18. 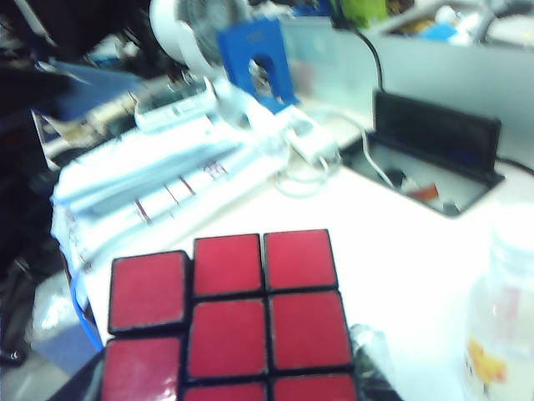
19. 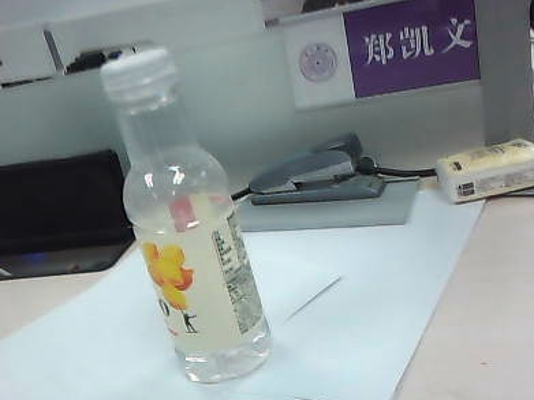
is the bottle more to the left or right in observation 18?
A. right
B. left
A
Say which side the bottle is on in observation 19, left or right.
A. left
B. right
A
